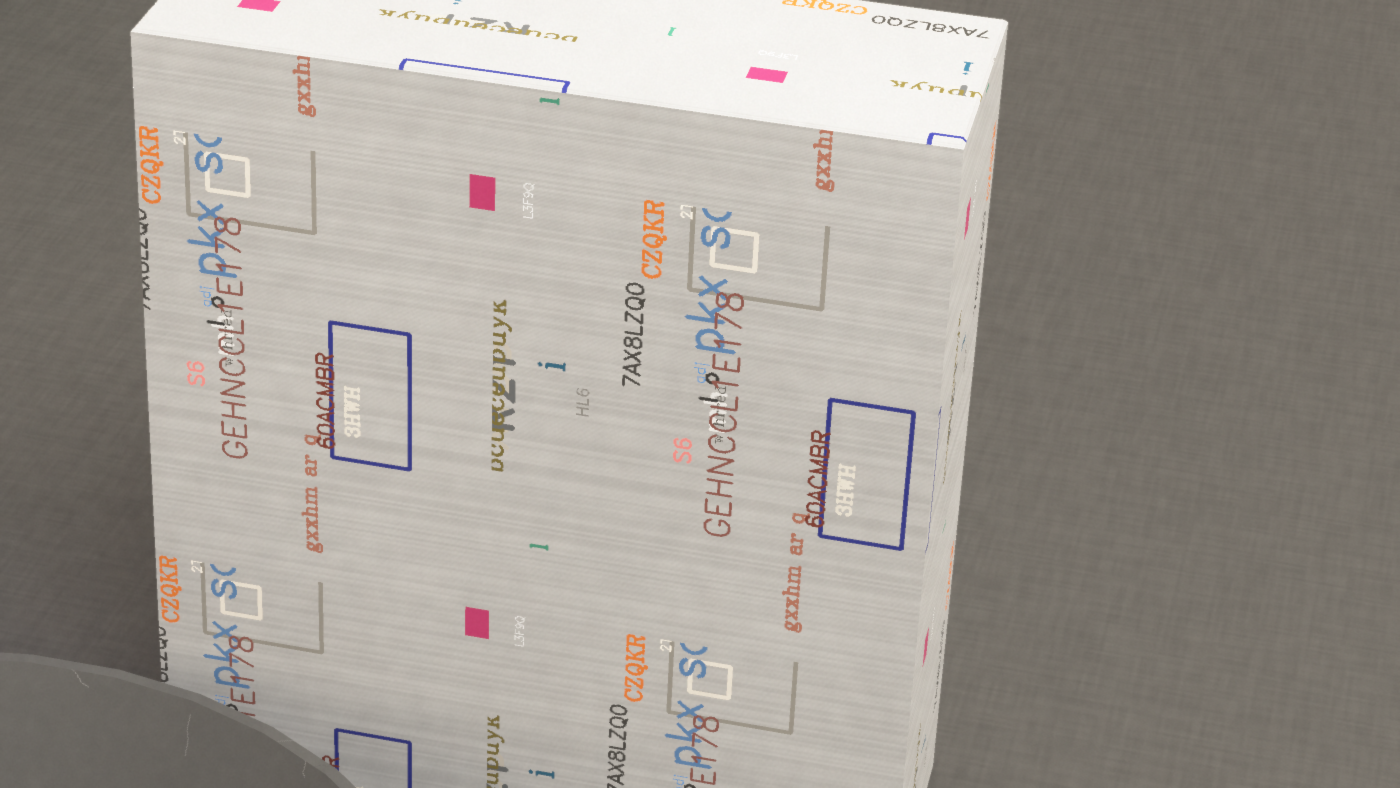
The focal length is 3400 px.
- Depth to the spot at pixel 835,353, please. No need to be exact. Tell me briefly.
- Around 70 cm.
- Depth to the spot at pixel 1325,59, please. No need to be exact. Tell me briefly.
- Around 118 cm.
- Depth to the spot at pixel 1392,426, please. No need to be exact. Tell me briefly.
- Around 97 cm.
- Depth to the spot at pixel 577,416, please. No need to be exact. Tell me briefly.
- Around 72 cm.
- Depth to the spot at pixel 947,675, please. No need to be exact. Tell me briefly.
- Around 86 cm.
